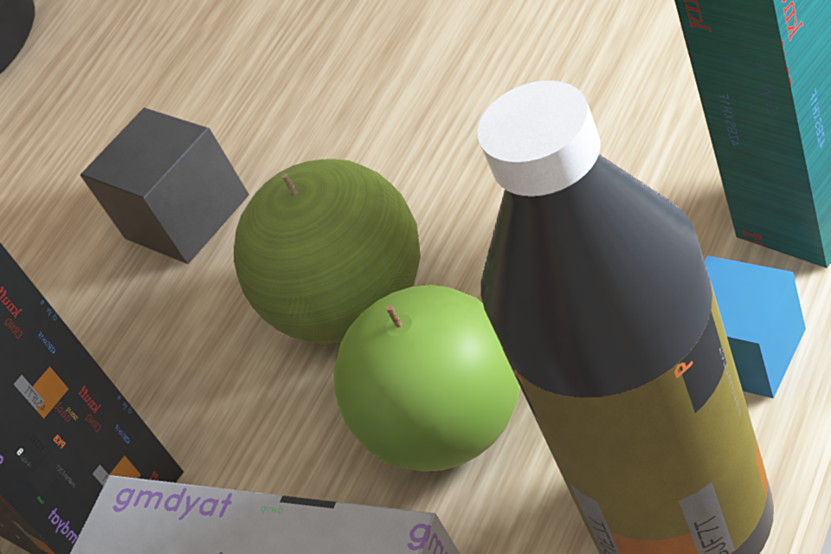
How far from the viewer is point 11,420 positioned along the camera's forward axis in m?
0.535

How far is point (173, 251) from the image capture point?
0.698 meters

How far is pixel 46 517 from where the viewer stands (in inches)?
22.04

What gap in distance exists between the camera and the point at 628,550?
0.487 metres

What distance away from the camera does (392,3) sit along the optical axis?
30.85 inches

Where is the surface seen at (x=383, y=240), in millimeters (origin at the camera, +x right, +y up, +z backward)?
(-13, 15, -590)

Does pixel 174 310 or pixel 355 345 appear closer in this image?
pixel 355 345

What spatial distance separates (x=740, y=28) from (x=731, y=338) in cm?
11.0

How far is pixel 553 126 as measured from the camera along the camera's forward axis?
38.1 cm

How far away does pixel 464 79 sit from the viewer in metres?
0.722

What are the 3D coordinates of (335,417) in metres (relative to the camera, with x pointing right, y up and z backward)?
(-0.033, -0.058, -0.607)

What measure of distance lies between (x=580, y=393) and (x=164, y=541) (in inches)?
6.19

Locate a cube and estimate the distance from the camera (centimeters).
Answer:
[757,320], 52.5 centimeters

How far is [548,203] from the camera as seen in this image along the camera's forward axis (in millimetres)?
390

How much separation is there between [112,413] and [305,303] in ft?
0.286

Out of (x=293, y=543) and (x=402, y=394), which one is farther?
(x=402, y=394)

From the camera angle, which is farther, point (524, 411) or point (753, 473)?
point (524, 411)

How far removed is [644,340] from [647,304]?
0.011 meters
